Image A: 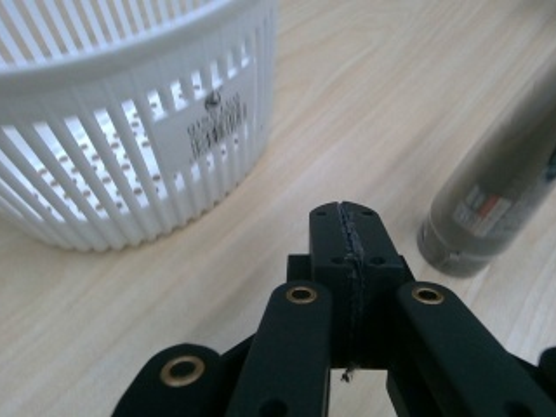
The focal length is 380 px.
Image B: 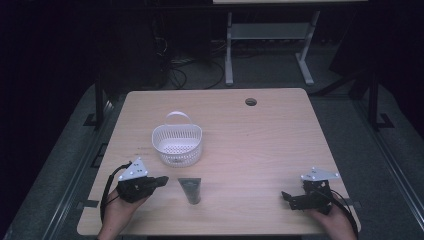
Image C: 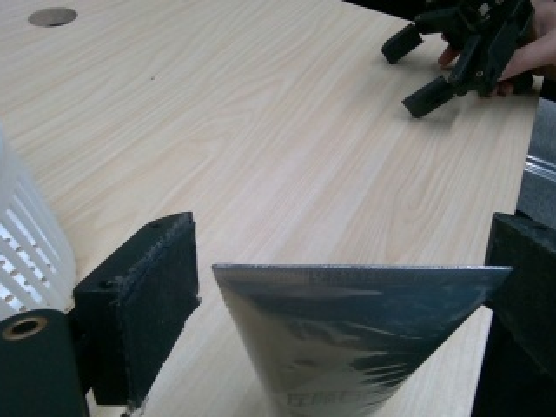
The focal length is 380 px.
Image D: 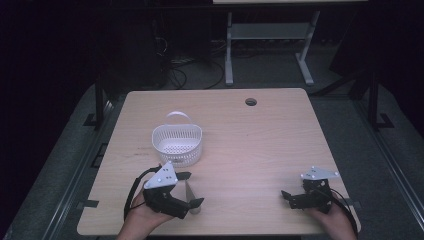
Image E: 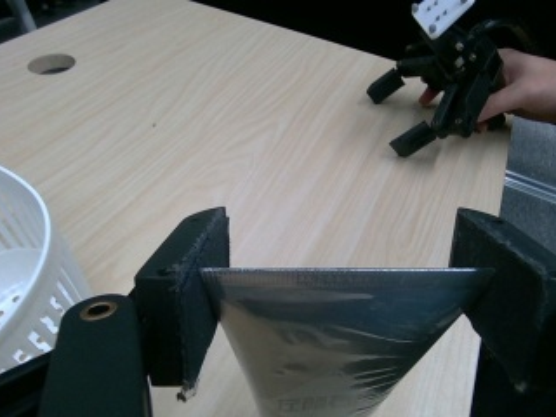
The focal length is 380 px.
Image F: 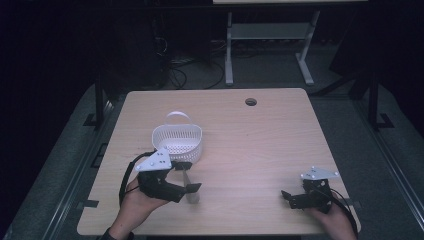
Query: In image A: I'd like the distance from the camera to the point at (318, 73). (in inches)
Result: 10.5 inches
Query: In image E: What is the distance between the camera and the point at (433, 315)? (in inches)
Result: 2.9 inches
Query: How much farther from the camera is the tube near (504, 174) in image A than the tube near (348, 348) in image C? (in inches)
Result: 1.9 inches
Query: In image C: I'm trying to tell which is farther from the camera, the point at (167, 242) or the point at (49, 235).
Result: the point at (49, 235)
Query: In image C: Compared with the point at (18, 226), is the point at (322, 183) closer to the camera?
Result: nope
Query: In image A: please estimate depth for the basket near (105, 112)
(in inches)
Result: 4.7 inches
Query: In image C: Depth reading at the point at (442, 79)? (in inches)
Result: 12.4 inches
